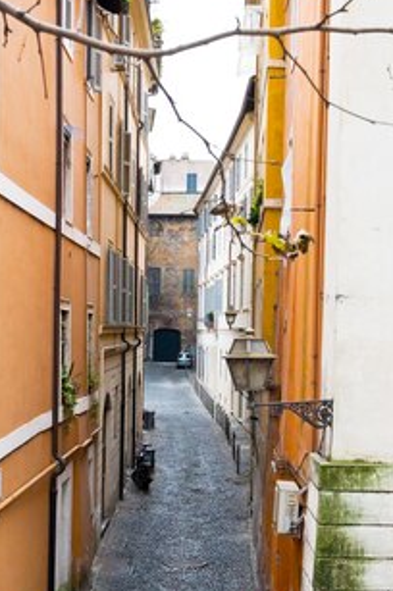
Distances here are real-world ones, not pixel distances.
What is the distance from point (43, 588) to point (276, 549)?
343 cm

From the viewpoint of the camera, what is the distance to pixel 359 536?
9.97m

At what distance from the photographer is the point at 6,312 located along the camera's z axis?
11.4 metres

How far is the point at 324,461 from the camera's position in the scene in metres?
10.2

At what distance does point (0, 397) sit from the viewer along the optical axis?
1097cm

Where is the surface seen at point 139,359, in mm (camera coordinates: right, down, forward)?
(-1915, 2144, 33362)

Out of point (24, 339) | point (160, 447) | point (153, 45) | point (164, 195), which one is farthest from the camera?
point (164, 195)

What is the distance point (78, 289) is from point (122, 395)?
342 inches

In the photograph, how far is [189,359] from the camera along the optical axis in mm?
66759

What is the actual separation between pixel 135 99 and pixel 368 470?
2120 centimetres

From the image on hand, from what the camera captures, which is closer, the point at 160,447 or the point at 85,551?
the point at 85,551

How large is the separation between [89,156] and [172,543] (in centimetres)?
826

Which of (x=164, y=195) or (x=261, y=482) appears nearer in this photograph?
(x=261, y=482)

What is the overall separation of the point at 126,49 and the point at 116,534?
62.4 feet

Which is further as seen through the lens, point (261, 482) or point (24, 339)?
point (261, 482)

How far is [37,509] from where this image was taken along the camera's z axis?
13444 millimetres

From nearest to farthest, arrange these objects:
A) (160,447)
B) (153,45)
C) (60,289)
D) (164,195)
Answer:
(60,289)
(153,45)
(160,447)
(164,195)

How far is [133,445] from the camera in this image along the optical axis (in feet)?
101

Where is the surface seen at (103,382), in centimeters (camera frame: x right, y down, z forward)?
(-199, 185, 2104)

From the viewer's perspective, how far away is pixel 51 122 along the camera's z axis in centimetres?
1447

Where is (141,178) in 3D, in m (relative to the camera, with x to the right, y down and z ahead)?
(-1.75, -3.68, 31.83)

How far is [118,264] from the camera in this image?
939 inches

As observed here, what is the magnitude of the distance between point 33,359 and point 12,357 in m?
1.49
